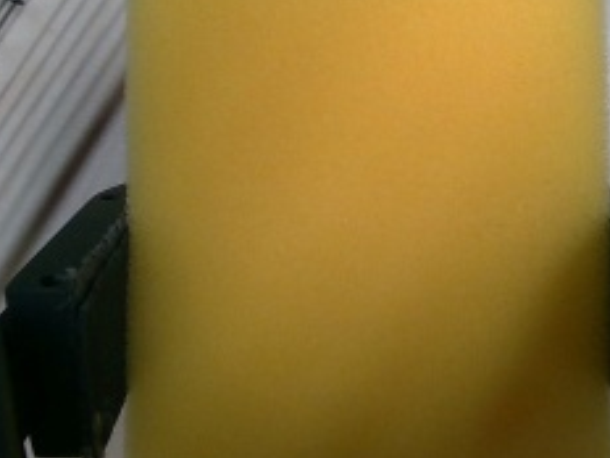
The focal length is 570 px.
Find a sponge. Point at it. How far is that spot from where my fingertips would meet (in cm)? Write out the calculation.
Where the fingertips would meet: at (356, 214), depth ≈ 11.4 cm
Sponge: at (369, 188), depth ≈ 7.6 cm
Forward = object depth − fingertip depth = 7.6 − 11.4 = -3.8 cm
Right of the fingertips ≈ -0.1 cm
Down from the fingertips ≈ -0.6 cm
Distance = √(forward² + right² + down²) = √((-3.8)² + (-0.1)² + (-0.6)²) = 3.8 cm
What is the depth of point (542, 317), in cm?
7.7
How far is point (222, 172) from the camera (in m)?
0.08
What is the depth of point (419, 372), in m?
0.08
